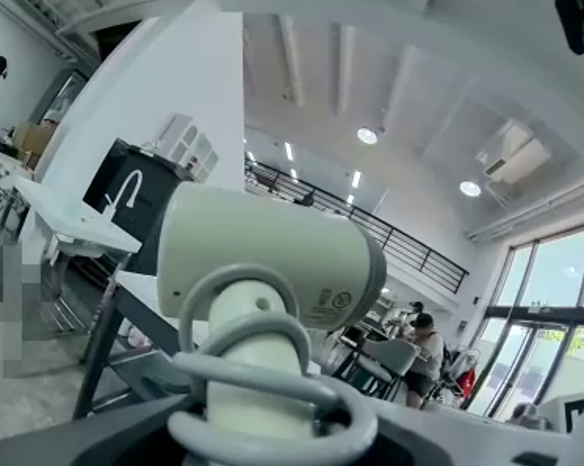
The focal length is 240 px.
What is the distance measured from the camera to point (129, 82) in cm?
131.1

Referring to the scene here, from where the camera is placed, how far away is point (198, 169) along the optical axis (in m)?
3.331

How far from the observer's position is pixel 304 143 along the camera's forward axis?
332.49 inches

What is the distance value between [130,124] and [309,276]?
298.6 centimetres

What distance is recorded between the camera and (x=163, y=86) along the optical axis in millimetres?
2366

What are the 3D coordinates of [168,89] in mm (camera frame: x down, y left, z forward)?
(-1768, 1392, 2461)

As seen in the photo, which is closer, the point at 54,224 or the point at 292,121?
the point at 54,224

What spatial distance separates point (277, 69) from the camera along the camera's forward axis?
22.507ft

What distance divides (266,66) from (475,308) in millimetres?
9013

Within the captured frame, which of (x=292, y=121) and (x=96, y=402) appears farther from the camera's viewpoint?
(x=292, y=121)

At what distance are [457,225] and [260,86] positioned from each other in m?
7.875

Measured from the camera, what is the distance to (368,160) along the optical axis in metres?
7.979

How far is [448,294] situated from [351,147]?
18.263 ft

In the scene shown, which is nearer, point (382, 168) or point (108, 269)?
point (108, 269)

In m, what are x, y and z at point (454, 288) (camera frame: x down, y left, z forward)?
(1.470, -4.928, 6.364)

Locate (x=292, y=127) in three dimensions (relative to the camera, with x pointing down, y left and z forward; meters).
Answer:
(-3.820, -0.050, 8.466)

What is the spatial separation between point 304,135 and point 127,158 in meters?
7.637

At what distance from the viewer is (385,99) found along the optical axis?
6401 millimetres

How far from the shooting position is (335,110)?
7.615m

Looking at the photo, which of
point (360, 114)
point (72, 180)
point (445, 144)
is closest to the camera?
point (72, 180)

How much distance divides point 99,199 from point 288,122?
799.1 cm

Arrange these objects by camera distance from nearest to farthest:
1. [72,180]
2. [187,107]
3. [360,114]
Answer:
[72,180], [187,107], [360,114]

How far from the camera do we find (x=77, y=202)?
1175 millimetres
